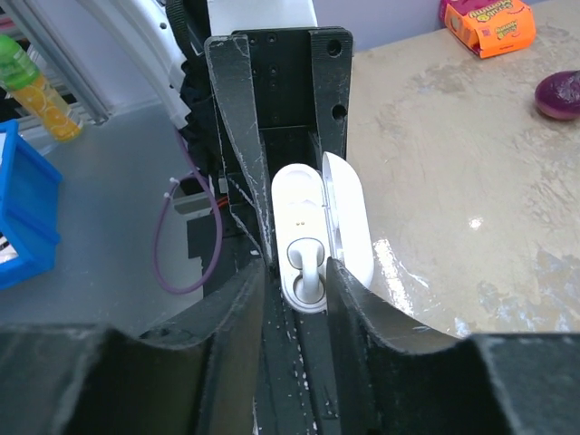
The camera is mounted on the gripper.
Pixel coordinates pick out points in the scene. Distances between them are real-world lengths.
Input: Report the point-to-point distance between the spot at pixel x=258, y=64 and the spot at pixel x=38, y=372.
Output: approx. 18.6 centimetres
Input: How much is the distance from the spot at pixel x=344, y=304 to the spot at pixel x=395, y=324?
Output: approx. 1.8 centimetres
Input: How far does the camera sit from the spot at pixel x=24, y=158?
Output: approx. 55.1 centimetres
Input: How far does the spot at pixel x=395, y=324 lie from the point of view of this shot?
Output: approx. 7.8 centimetres
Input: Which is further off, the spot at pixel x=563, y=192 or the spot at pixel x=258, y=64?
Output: the spot at pixel x=563, y=192
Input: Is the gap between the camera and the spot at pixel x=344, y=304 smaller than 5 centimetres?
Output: no
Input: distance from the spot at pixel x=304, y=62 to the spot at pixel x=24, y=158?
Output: approx. 56.1 centimetres
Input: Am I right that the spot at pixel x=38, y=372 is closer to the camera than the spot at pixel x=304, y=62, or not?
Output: yes
